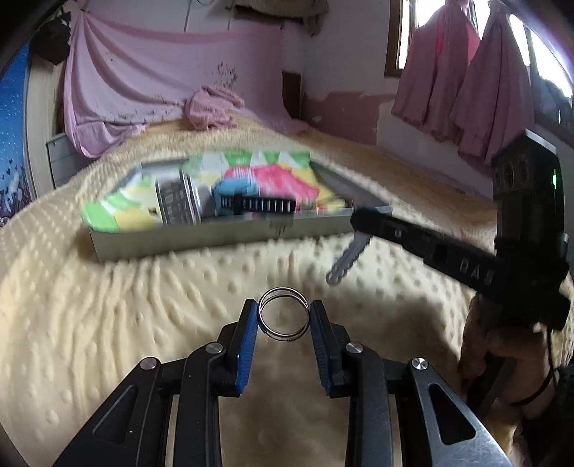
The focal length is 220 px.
I need the depth offset of the surface at <203, 139> relative to the yellow blanket at <108, 305>, please. I need it in centimeters. A rough figure will do. Answer in a sentence.

The gap is 57 cm.

Which sits closer to the camera, the grey toothed clip at <346, 259> or the surface at <248, 106>, in this frame? Reply in plain English.

The grey toothed clip at <346, 259>, by the look of it.

If I drew a straight line from the yellow blanket at <108, 305> to the surface at <242, 381>, how long would it be in centimeters? A rough figure will do. Tell me briefly.

Straight line: 12 cm.

dist the surface at <332, 296> to the grey toothed clip at <346, 259> in centimeters? A rough figure will do. Tell me briefly.

Looks like 3 cm.

Please report how much more distance separates the camera from the surface at <445, 181> than from the surface at <134, 252>. I need it in centimeters. A rough figure will do. Answer in a sentence.

That's about 63 cm.

What's the range from the camera to the surface at <332, 296> in centimeters? A rough figure will do. Tell me briefly.

About 17 cm.

Compare the depth of the surface at <242, 381> and the surface at <142, 158>; which is closer to the camera? Answer in a sentence.

It looks like the surface at <242, 381> is nearer.

